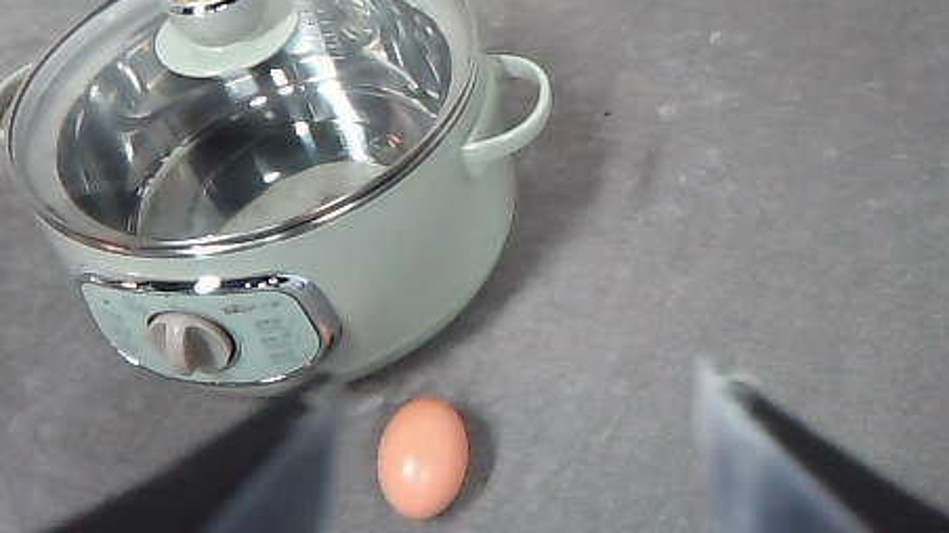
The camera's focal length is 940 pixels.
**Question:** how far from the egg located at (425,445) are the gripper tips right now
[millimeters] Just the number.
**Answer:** 322

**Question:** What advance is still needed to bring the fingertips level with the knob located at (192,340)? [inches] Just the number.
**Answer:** 10.4

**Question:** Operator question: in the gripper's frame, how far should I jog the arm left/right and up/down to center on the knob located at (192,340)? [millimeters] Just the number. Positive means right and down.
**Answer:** [-155, 137]

